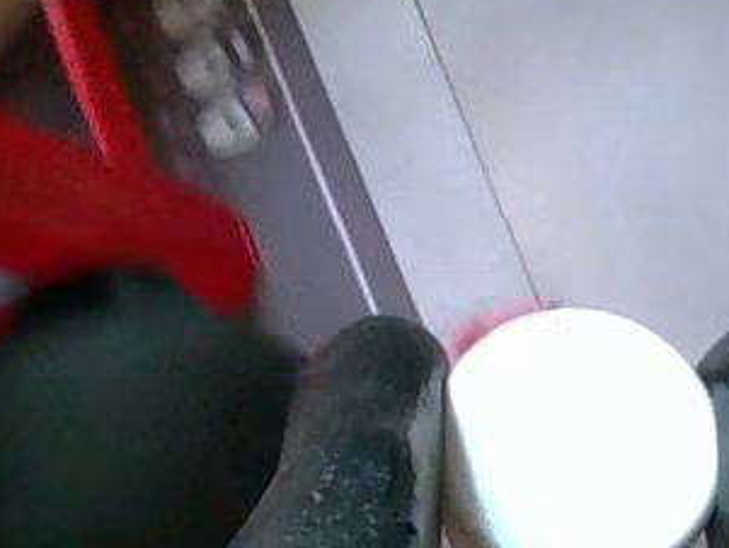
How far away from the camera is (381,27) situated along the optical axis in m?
0.732

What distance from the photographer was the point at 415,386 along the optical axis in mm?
85

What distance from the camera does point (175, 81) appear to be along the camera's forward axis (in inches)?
30.62

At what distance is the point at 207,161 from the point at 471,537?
702 mm

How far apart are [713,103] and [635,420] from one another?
2.019 ft

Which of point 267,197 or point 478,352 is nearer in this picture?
point 478,352

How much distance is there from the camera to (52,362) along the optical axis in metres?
0.232

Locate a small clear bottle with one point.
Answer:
(582, 505)

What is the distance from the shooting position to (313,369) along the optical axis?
9.2cm

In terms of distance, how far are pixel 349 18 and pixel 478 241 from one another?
0.191 m

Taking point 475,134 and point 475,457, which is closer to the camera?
point 475,457

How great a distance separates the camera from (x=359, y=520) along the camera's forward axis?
6.4cm

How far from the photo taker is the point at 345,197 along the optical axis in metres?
0.734

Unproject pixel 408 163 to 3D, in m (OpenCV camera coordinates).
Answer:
(0.032, -0.079, 0.719)

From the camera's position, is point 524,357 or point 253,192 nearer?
point 524,357

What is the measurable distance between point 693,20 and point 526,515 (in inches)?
25.42

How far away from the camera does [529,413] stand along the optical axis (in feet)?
0.295

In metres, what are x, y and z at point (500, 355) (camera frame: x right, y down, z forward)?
(0.013, 0.008, 0.095)
